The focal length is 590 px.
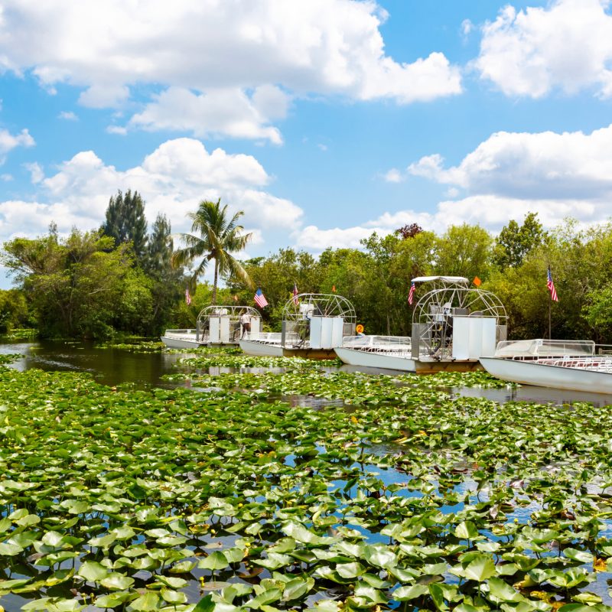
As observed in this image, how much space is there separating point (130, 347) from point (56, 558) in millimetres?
36262

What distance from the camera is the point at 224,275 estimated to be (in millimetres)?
41375

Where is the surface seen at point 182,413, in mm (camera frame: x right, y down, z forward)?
(-2344, 2039, 11133)

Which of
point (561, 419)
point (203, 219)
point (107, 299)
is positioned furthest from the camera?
point (107, 299)

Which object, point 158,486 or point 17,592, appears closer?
point 17,592

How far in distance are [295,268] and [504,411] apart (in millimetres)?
39365

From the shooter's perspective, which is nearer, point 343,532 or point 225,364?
point 343,532

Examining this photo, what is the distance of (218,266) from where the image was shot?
39.2m

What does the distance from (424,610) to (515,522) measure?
1.97 meters

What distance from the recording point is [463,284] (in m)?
31.9

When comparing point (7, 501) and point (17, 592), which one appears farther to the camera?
point (7, 501)

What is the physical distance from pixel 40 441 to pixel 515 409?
9339 mm

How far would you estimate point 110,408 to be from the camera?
11.1 m

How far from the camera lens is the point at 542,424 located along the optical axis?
429 inches

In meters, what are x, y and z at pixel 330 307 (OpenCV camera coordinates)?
(1.86, 0.14, 43.84)

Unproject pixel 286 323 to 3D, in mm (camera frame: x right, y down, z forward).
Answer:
(-1038, 957, 31234)

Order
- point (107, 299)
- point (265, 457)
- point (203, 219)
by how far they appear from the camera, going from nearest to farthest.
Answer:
point (265, 457) → point (203, 219) → point (107, 299)

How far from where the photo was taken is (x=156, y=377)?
791 inches

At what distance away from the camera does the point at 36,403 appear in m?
11.4

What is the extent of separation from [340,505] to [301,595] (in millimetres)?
2262

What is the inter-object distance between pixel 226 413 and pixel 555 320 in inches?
992

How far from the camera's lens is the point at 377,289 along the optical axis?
135 feet

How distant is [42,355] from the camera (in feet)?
101
